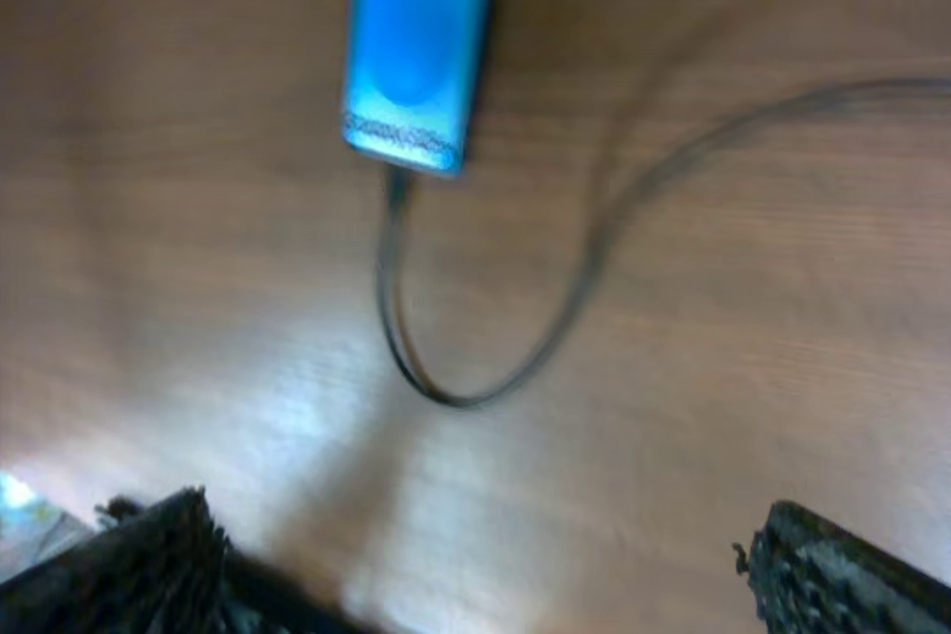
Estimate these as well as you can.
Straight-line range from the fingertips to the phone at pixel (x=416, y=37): 0.241 m.
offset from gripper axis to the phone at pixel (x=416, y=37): Left: 0.037 m, up: 0.079 m.
